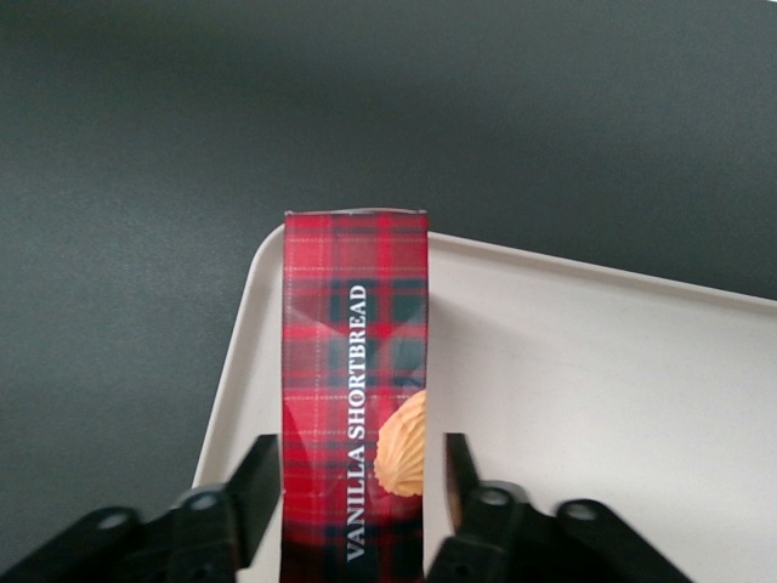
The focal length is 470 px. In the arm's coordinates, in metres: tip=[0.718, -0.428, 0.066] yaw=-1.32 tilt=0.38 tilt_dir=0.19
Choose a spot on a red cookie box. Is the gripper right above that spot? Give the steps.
Red cookie box: pixel (351, 328)
Going straight down, the gripper lands at: (356, 448)
Error right in the image ≈ 0.000 m
Error up in the image ≈ 0.035 m
Image right, in the arm's axes = (cos(yaw), sin(yaw)) = (cos(-1.32), sin(-1.32)) = (0.248, -0.969)
Image up, in the arm's axes = (-sin(yaw), cos(yaw)) = (0.969, 0.248)
Move = error right * image right + error up * image up = 0.000 * (0.248, -0.969) + 0.035 * (0.969, 0.248) = (0.034, 0.009) m
Target = tip + move = (0.718, -0.428) + (0.034, 0.009) = (0.752, -0.419) m
Distance to move = sqrt(0.034^2 + 0.009^2) = 0.035 m
Lined up (within 0.02 m)? 0.035 >= 0.02, so no
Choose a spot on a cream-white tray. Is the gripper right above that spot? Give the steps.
Cream-white tray: pixel (583, 389)
Going straight down, the gripper lands at: (356, 448)
Error right in the image ≈ 0.104 m
Error up in the image ≈ 0.020 m
Image right, in the arm's axes = (cos(yaw), sin(yaw)) = (cos(-1.32), sin(-1.32)) = (0.248, -0.969)
Image up, in the arm's axes = (-sin(yaw), cos(yaw)) = (0.969, 0.248)
Move = error right * image right + error up * image up = 0.104 * (0.248, -0.969) + 0.020 * (0.969, 0.248) = (0.045, -0.096) m
Target = tip + move = (0.718, -0.428) + (0.045, -0.096) = (0.763, -0.524) m
Distance to move = sqrt(0.045^2 + (-0.096)^2) = 0.106 m
Lined up (within 0.02 m)? 0.106 >= 0.02, so no
